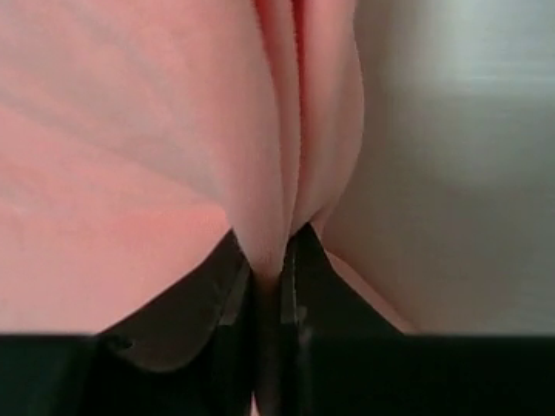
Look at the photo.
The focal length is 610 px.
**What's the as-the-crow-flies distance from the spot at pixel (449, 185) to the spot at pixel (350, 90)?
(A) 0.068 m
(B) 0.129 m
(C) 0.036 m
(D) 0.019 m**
(C) 0.036 m

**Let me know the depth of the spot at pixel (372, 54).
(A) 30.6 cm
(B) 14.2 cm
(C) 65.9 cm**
(B) 14.2 cm

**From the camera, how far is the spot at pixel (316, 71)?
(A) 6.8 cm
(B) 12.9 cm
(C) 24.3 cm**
(B) 12.9 cm

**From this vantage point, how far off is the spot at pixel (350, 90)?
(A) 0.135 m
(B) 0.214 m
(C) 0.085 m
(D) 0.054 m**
(A) 0.135 m

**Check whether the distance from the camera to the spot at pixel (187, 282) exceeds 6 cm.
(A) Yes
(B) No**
(A) Yes

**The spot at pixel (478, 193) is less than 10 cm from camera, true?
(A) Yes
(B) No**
(B) No

